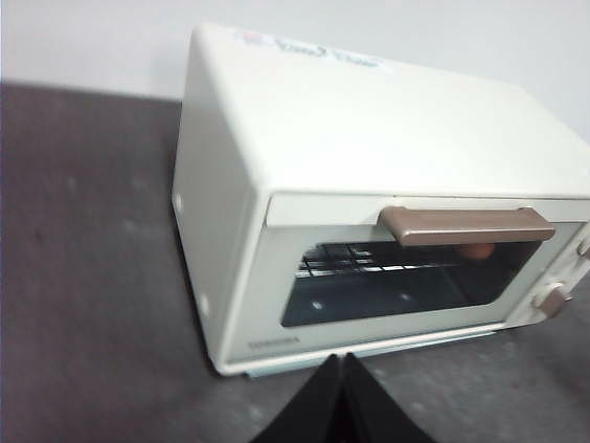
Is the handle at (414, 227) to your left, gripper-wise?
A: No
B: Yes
A

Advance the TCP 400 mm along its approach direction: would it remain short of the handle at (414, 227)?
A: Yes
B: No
B

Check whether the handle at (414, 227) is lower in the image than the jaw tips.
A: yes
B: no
B

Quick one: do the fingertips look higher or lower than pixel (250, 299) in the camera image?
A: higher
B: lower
B

